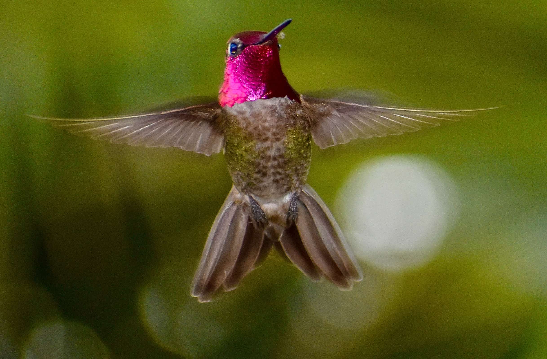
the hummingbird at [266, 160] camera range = 18.7 cm
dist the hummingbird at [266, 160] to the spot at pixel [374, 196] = 8.1 cm
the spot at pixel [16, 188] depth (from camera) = 24.1 cm
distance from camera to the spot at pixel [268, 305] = 26.4 cm
